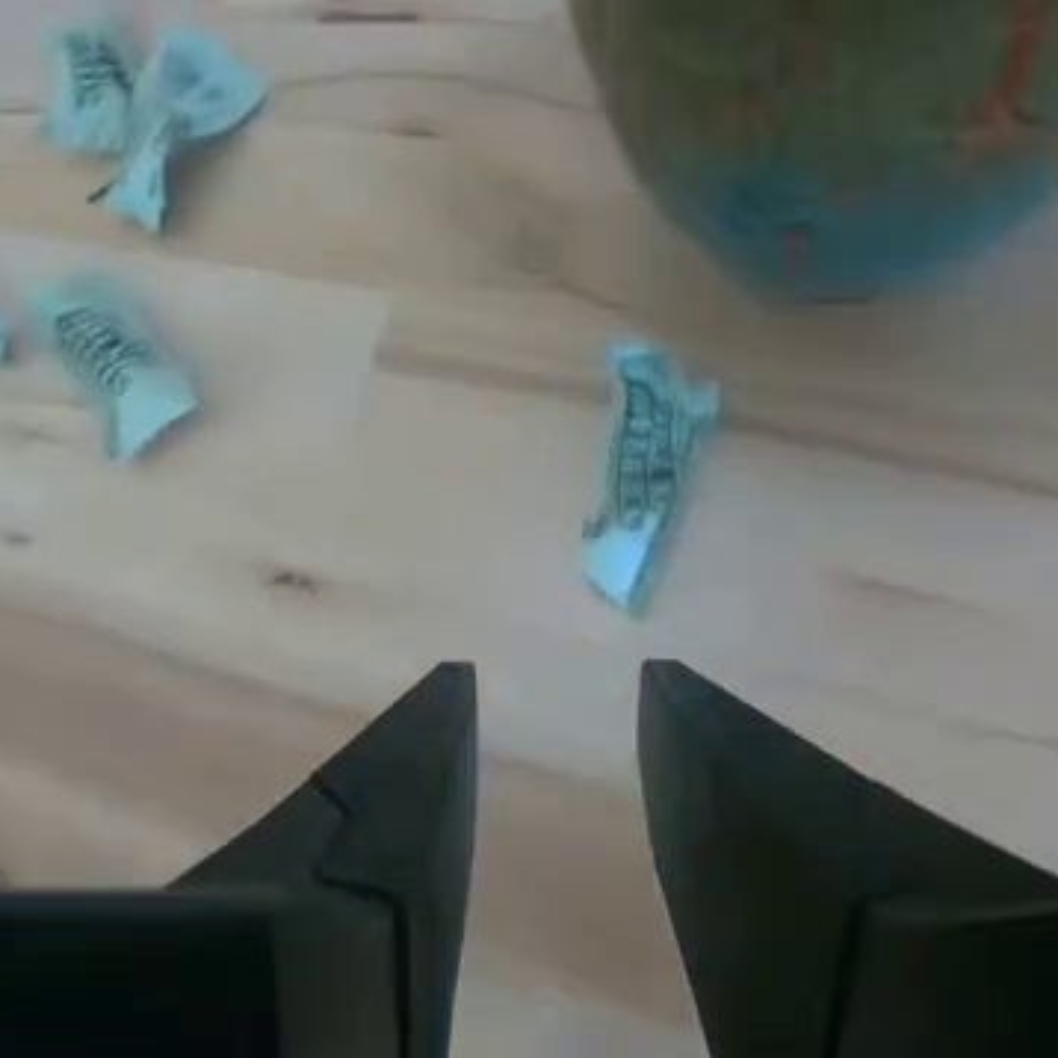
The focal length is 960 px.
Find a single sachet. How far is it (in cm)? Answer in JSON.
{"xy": [642, 468], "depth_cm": 19.2}
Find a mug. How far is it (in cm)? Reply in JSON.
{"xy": [879, 113], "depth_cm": 12.8}
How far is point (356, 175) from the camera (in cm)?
24.2
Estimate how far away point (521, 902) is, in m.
0.180
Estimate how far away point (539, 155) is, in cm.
23.1
